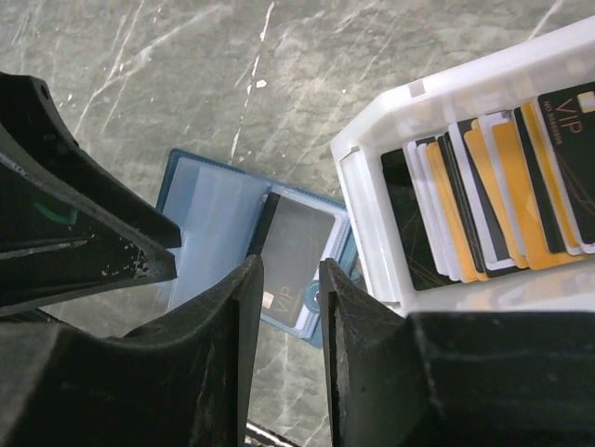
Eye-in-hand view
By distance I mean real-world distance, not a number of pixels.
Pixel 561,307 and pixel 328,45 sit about 22.0 centimeters from each other.
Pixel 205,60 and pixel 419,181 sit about 20.2 centimeters from each other.
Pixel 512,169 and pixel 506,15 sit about 10.2 centimeters from each other.
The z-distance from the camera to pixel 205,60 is 30.1 centimeters.
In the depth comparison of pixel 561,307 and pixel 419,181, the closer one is pixel 561,307.
